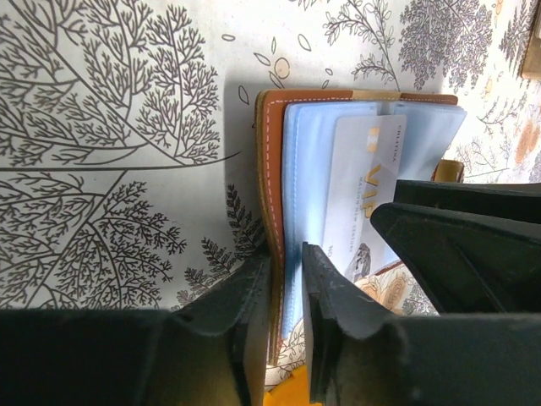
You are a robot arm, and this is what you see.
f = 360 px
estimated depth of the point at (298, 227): 143mm
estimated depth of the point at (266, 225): 135mm
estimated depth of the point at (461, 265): 152mm
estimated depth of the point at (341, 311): 77mm
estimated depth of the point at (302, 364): 198mm
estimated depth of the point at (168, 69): 105mm
